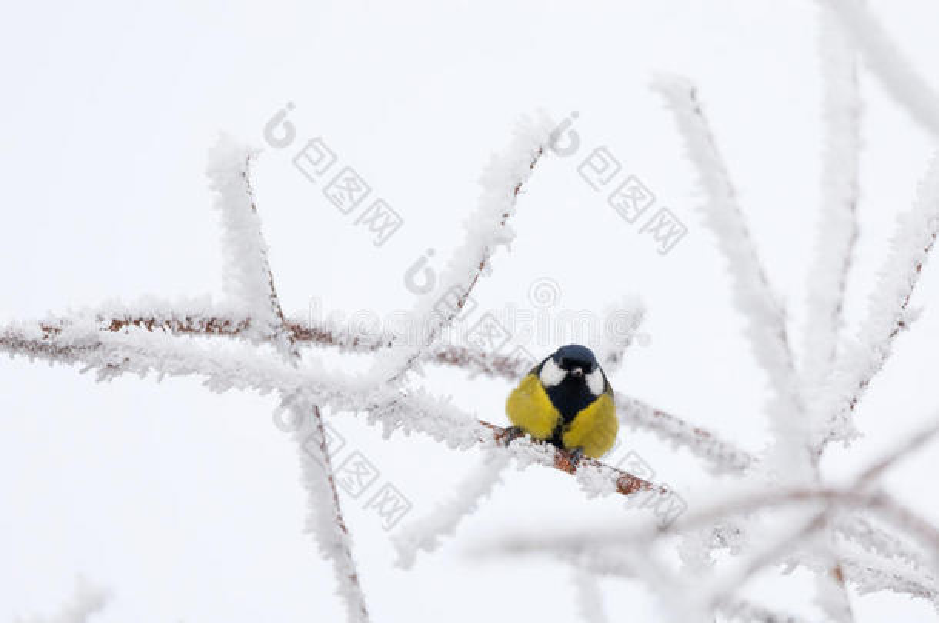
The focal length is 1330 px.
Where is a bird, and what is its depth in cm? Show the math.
Pixel: (565, 403)
Opposite edges: (525, 376), (614, 439)
Size in pixels = sqrt((614 - 525)^2 + (439 - 376)^2) = 109 px
True size: about 6.4 cm
Depth = focal length * true size / size in pixels = 1330 * 6.4 / 109 = 78.1 cm
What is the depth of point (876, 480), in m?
0.289
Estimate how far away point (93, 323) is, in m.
0.397
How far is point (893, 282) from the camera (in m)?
0.385
